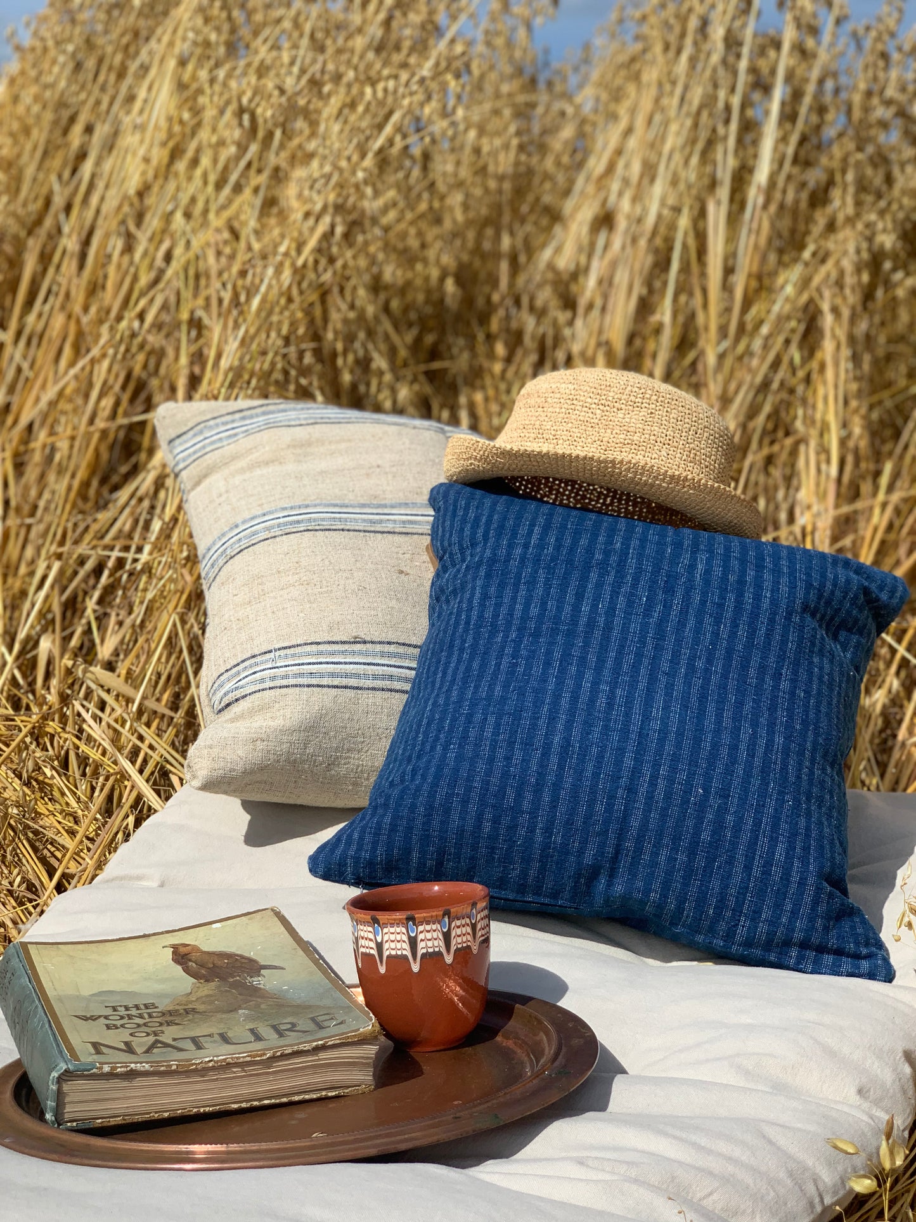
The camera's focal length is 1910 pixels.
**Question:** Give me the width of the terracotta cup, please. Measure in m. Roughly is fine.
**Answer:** around 0.1 m

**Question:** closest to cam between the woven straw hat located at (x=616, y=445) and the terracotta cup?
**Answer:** the terracotta cup

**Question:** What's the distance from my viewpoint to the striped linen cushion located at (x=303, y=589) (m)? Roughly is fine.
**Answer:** around 1.9 m

